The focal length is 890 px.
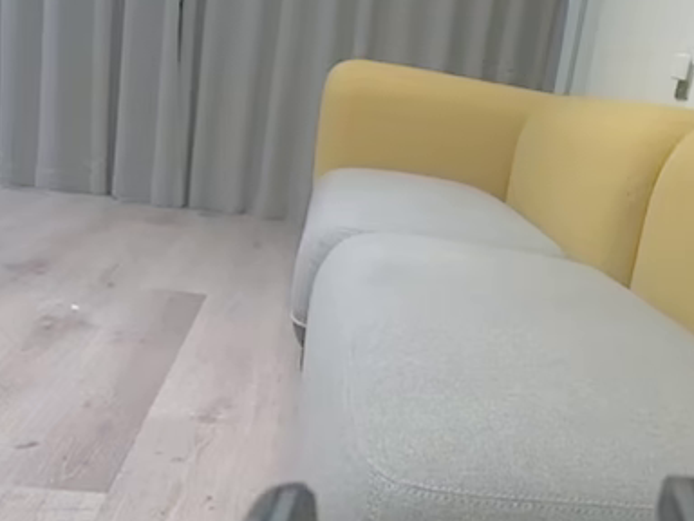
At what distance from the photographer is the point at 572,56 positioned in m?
3.55

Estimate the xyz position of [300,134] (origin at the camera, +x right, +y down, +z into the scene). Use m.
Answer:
(-0.171, -0.494, 3.811)

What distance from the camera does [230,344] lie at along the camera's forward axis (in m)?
2.06

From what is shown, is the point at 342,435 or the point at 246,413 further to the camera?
the point at 246,413

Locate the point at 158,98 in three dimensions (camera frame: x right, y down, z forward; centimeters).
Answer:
(-71.3, -60.6, 374.6)

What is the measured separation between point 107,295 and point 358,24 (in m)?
1.85

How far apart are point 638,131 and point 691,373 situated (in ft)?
3.11

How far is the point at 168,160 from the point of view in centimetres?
378.7

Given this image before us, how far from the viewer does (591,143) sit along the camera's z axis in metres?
2.04

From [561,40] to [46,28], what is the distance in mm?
1985

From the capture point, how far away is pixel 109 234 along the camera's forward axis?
10.155 ft

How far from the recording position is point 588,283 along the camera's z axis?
4.753ft

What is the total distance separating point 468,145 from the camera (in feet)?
9.60

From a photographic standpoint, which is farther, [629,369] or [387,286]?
[387,286]

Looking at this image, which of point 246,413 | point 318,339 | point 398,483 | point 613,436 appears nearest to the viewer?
point 398,483

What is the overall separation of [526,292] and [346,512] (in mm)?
664

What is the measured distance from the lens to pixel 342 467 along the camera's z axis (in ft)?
2.38

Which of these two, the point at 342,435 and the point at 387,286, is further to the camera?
the point at 387,286

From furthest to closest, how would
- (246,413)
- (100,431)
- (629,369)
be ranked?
1. (246,413)
2. (100,431)
3. (629,369)

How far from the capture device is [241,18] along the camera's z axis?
3.72 m

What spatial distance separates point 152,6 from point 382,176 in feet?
4.80

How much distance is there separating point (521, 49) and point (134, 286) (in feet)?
6.72

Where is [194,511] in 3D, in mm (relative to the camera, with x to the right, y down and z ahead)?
(-218, 357, 1264)
